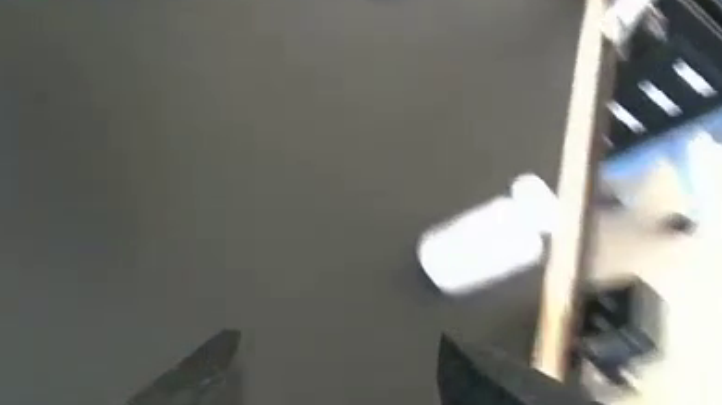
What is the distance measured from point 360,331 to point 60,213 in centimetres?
16.2

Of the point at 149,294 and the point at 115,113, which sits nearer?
the point at 149,294

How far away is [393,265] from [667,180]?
6.909 feet

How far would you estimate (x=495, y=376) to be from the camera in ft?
0.282

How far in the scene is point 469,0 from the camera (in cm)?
49.0

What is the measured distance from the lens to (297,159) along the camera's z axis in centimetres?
33.8

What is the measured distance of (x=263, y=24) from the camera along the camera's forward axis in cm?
36.1

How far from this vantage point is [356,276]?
33.1cm

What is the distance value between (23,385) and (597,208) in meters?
0.415

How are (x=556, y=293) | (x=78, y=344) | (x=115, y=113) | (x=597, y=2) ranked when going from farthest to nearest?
1. (x=597, y=2)
2. (x=556, y=293)
3. (x=115, y=113)
4. (x=78, y=344)

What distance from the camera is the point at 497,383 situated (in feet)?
0.272

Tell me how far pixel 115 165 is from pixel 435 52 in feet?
0.827

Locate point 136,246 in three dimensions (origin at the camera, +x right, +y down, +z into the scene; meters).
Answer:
(-0.104, 0.020, 0.267)

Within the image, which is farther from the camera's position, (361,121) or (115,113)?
(361,121)

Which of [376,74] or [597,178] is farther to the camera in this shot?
[597,178]

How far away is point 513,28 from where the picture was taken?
1.679ft

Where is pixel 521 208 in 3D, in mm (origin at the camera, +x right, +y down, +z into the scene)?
(85, 4, 336)

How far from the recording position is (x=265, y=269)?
0.988 ft

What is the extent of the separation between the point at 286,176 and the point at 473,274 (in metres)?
0.120

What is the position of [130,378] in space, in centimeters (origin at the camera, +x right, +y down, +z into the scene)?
(-9.9, 7.6, 24.4)

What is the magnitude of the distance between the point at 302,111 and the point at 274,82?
0.023m

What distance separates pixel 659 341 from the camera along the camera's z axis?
37.0cm

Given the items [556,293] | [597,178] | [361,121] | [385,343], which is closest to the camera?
[385,343]
